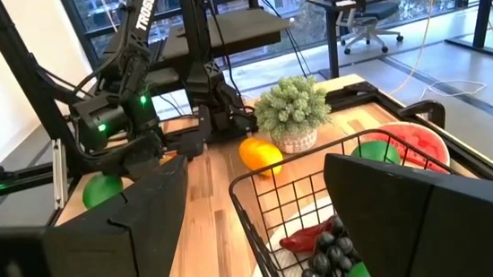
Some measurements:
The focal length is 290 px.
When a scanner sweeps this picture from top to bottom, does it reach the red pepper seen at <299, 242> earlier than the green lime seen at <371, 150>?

No

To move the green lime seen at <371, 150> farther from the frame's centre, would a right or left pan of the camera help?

Left

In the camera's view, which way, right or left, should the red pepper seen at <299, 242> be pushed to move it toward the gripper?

Left

